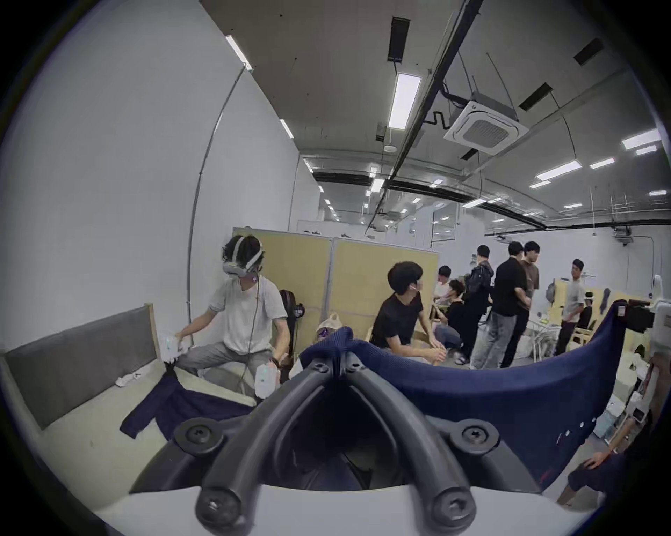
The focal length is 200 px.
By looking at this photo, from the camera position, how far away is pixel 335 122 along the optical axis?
5010 millimetres

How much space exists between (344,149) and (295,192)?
14.456 feet

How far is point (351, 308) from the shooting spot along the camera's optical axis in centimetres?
183.7

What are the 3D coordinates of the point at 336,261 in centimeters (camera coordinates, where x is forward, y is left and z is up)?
(181.7, -0.8, 6.9)

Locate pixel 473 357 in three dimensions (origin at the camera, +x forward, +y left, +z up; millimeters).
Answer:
(2162, -1931, -1234)

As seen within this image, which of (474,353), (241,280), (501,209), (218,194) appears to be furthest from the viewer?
(501,209)

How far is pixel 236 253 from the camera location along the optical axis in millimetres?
1027

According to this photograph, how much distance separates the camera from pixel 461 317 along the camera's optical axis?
7.692 feet

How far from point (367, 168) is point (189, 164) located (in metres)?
6.573

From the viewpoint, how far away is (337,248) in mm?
1808

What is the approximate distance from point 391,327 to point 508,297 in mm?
1695

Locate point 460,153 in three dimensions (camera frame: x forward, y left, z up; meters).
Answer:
(5.346, -4.445, 4.129)

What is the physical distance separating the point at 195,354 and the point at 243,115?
7.198 feet

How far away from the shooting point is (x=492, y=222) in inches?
254.37

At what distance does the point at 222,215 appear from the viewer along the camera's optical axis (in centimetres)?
164.5

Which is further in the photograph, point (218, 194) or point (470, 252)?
point (470, 252)

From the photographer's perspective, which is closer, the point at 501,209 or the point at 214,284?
the point at 214,284

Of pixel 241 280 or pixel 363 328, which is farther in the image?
pixel 363 328

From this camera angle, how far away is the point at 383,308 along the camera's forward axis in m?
1.425

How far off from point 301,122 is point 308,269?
5780 millimetres

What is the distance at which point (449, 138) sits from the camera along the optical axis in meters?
2.400

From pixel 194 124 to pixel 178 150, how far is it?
0.267 m

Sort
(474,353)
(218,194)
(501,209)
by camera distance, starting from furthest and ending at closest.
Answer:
(501,209)
(474,353)
(218,194)
